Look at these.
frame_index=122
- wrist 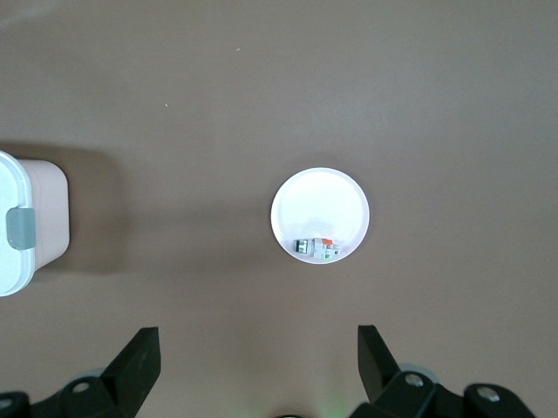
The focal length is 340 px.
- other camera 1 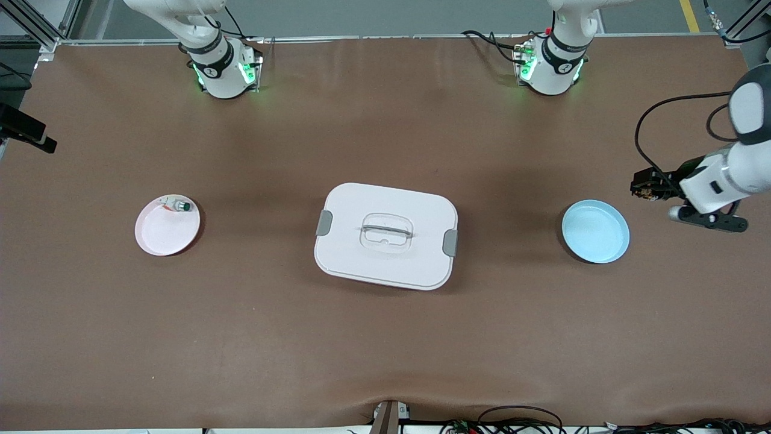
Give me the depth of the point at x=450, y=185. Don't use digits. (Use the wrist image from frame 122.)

Twenty-five inches.

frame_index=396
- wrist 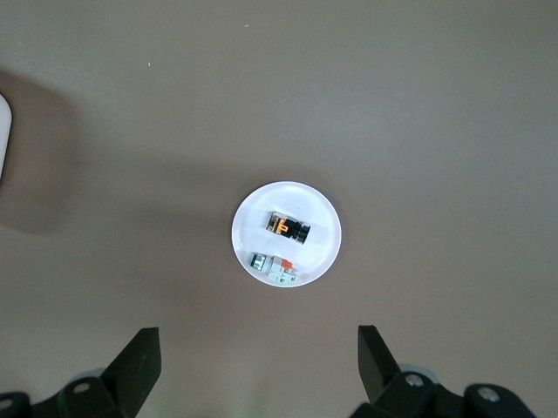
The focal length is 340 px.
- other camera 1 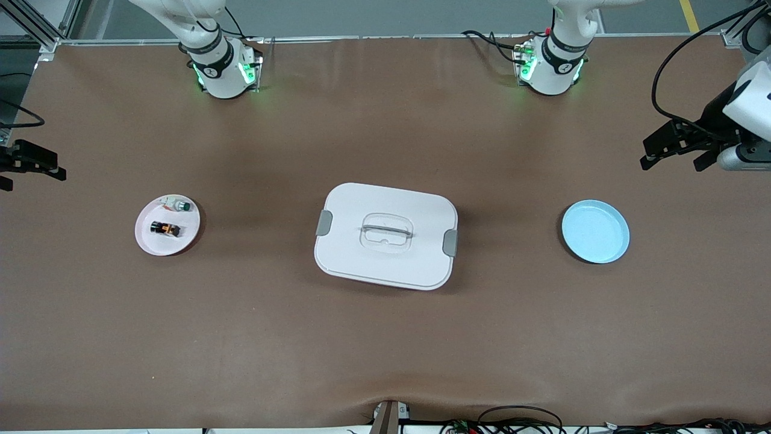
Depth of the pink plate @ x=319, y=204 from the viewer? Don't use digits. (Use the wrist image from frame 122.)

Twenty-six inches.

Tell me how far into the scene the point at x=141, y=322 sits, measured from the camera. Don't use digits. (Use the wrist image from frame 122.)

Twenty-eight inches.

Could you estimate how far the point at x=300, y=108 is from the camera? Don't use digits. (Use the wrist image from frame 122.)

Twenty-five inches.

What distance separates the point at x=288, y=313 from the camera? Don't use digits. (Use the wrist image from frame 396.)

Twenty-four inches.

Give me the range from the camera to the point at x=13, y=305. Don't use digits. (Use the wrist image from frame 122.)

Twenty-eight inches.

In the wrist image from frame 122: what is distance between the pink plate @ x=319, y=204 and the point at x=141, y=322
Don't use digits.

Eighteen inches.

